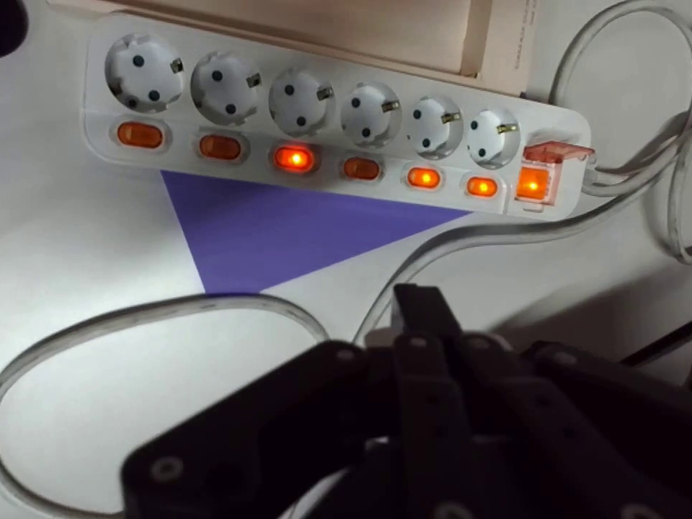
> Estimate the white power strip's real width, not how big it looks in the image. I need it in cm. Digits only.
7.4
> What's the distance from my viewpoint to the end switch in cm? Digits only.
35.1
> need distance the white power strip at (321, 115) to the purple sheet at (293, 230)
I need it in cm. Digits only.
7.8
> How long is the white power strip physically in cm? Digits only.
31.2
